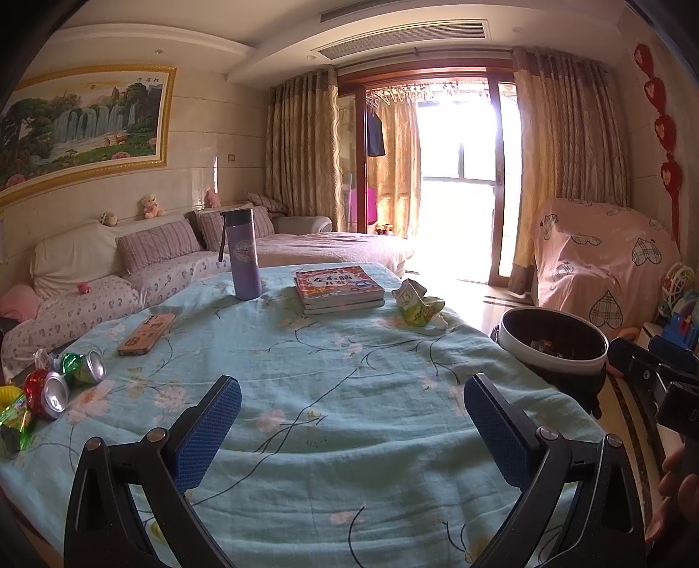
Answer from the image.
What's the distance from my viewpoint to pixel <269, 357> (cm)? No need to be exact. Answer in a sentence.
The distance between the lens and pixel <269, 357> is 35 centimeters.
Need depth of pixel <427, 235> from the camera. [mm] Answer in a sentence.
The camera is separated from pixel <427, 235> by 3567 millimeters.
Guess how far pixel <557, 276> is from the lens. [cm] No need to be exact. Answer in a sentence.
The estimated depth of pixel <557, 276> from the camera is 110 centimeters.
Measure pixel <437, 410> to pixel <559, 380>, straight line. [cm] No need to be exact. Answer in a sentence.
Going straight from pixel <437, 410> to pixel <559, 380> covers 17 centimeters.
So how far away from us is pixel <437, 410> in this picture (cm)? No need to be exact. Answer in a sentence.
From the viewpoint of this photo, pixel <437, 410> is 25 centimeters away.
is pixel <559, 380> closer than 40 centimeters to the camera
Yes
